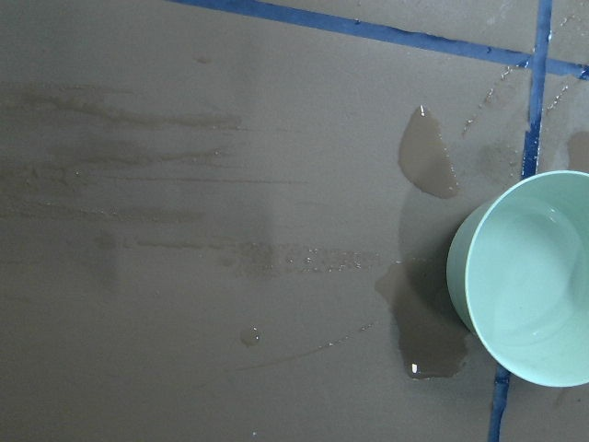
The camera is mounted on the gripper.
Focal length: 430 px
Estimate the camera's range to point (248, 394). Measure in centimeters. About 26cm
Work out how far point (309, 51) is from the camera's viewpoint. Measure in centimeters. About 27cm
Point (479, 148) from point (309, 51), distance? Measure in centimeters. About 13cm
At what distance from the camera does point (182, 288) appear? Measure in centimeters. About 26cm
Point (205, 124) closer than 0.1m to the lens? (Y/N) N
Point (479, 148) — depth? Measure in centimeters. About 28cm
